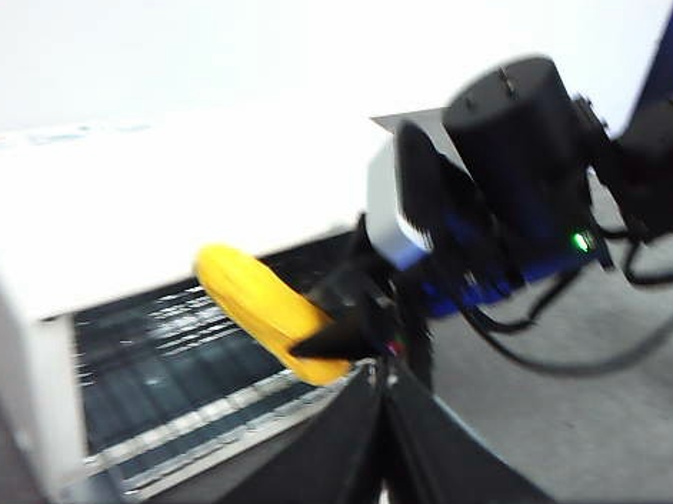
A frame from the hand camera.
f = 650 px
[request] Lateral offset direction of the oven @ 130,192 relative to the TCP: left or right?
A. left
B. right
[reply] A. left
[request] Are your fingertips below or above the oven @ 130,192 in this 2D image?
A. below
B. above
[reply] A. below
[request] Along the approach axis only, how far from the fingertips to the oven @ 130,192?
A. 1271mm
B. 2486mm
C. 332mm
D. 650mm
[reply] C. 332mm
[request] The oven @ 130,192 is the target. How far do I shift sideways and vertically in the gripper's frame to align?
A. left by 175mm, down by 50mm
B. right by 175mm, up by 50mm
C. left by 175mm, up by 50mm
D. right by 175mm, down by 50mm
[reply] A. left by 175mm, down by 50mm
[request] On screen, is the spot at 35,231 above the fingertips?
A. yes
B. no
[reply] A. yes
